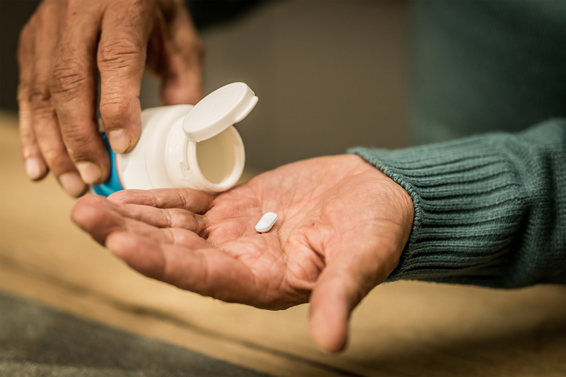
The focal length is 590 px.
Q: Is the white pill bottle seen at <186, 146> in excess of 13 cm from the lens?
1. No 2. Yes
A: 2. Yes
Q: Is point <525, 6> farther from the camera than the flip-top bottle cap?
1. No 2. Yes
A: 2. Yes
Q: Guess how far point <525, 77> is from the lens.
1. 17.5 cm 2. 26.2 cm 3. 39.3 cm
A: 3. 39.3 cm
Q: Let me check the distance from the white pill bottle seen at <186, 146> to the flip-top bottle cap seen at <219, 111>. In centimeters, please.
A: 2.5 cm
